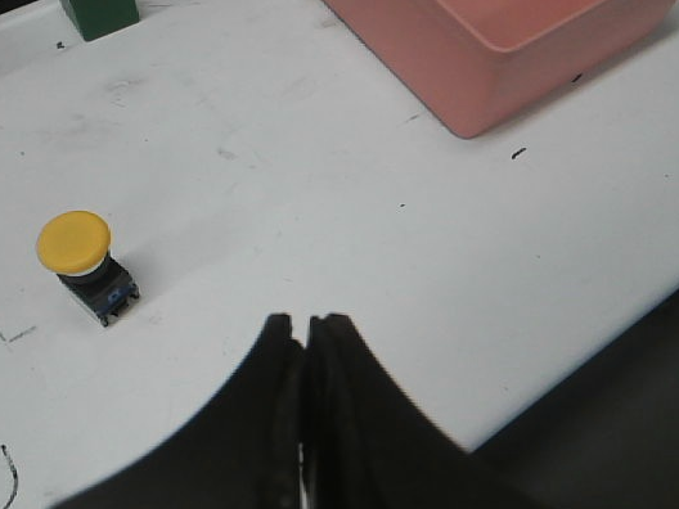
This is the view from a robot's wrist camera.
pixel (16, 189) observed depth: 16.9 in
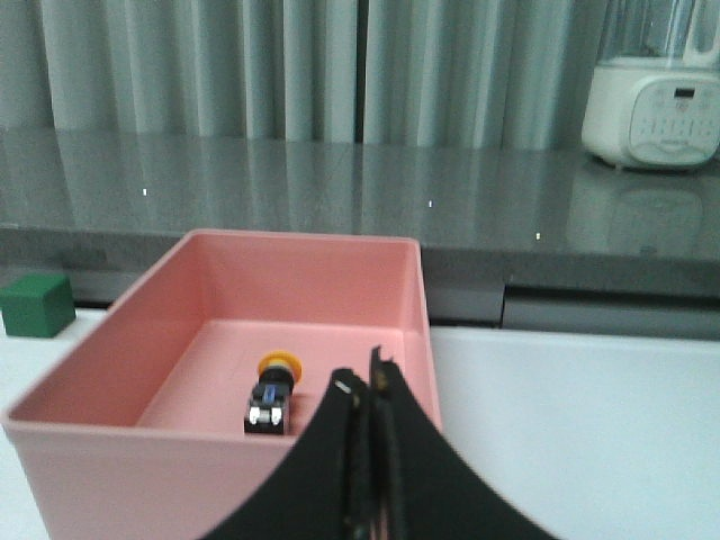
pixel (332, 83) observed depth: 44.9 in
